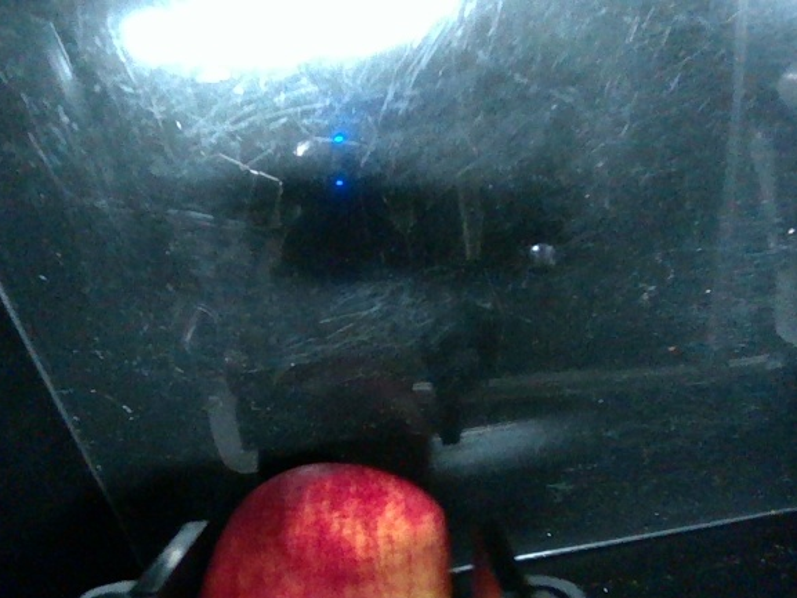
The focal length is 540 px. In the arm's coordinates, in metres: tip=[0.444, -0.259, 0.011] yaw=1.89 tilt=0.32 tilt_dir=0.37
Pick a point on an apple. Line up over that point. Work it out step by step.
Apple: at (325, 566)
Spot straight below the gripper: (345, 499)
Error right in the image ≈ -0.002 m
Error up in the image ≈ 0.019 m (measured parallel to the ground, though from here the point appears below the landing spot)
Image right, in the arm's axes = (cos(yaw), sin(yaw)) = (cos(1.89), sin(1.89)) = (-0.314, 0.949)
Image up, in the arm's axes = (-sin(yaw), cos(yaw)) = (-0.949, -0.314)
Move = error right * image right + error up * image up = -0.002 * (-0.314, 0.949) + 0.019 * (-0.949, -0.314) = (-0.017, -0.008) m
Target = tip + move = (0.444, -0.259) + (-0.017, -0.008) = (0.427, -0.267) m
Length of the move = sqrt((-0.017)^2 + (-0.008)^2) = 0.019 m
Lined up to begin with (within 0.02 m)? 0.019 < 0.02, so yes
